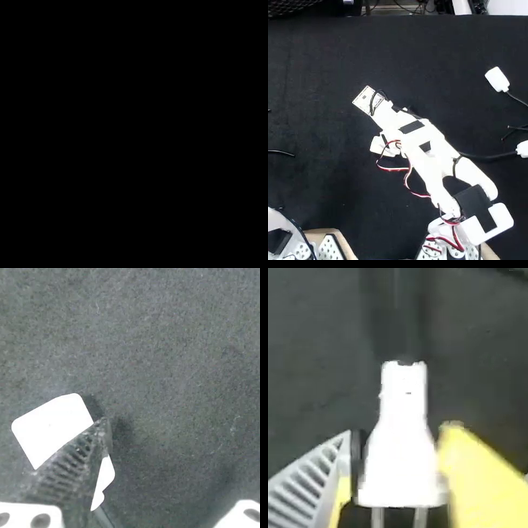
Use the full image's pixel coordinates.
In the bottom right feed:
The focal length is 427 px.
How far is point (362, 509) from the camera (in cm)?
12.5
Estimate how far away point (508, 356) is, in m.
0.118
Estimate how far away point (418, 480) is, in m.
0.110
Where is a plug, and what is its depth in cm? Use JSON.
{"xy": [401, 404], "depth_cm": 11.4}
